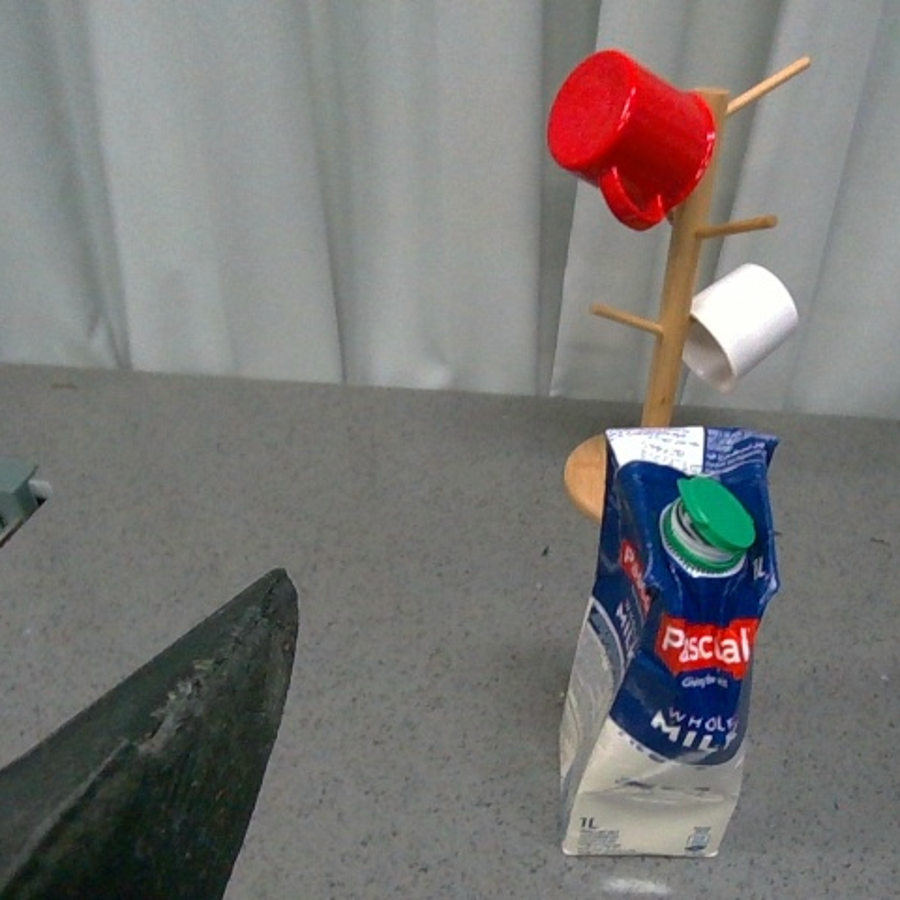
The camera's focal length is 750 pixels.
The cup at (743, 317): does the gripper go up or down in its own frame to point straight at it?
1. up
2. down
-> 2
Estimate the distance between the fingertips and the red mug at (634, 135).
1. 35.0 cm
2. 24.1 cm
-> 1
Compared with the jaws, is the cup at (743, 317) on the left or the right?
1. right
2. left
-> 1
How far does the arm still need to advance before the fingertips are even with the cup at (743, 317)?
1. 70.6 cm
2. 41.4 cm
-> 2
